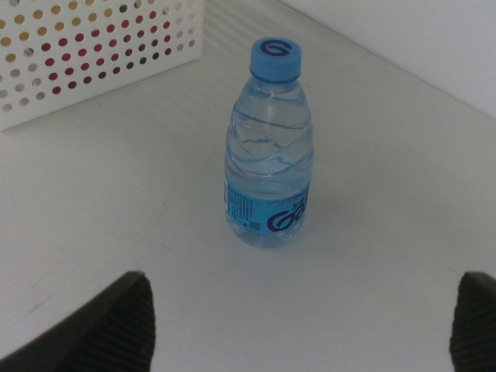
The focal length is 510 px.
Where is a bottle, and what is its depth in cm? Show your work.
Pixel: (269, 138)
Edge pixels: (226, 142), (312, 142)
Span in pixels = 312 - 226 = 86 px
Real span ≈ 5.9 cm
Depth = focal length * real span / span in pixels = 510 * 5.9 / 86 = 35.0 cm
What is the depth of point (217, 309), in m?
0.36
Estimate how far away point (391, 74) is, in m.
0.58
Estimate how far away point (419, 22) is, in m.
0.58
